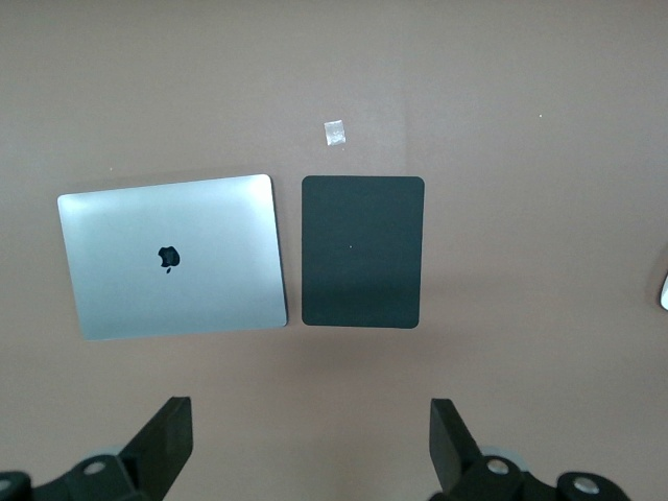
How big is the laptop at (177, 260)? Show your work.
True size ≈ 30.6 cm
Endpoints: (70, 271), (277, 250)
Apparent size = √((277 - 70)² + (271 - 250)²) = 208 px
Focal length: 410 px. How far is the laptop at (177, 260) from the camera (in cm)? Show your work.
Depth = focal length × true size / apparent size = 410 × 30.6 / 208 = 60.3 cm
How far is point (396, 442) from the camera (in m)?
0.597
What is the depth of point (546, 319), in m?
0.558
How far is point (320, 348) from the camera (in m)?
0.583
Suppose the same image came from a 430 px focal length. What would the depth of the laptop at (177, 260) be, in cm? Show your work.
Depth = focal length × true size / apparent size = 430 × 30.6 / 208 = 63.3 cm
